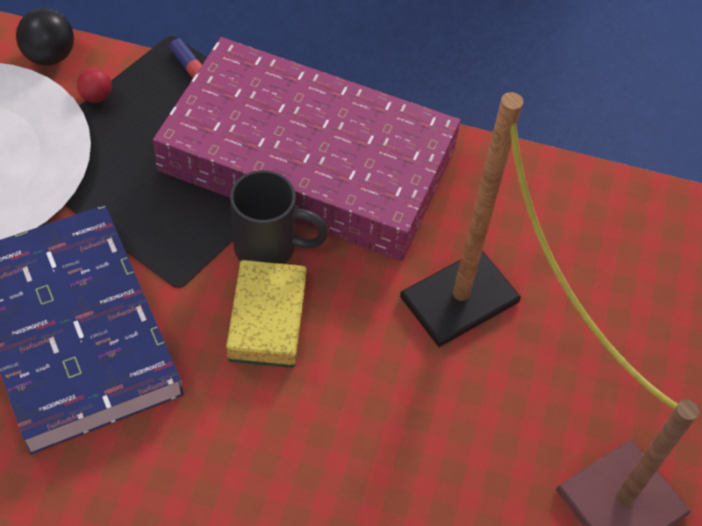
depth at the ball seen at (94, 85)	1.27 m
closest to lens, the point at (342, 66) or the battery seen at (185, 57)	the battery seen at (185, 57)
the ball seen at (94, 85) → the book seen at (77, 331) length	0.32 m
viewer distance to the book seen at (77, 331)	1.10 m
the point at (424, 162) range from camera	1.21 m
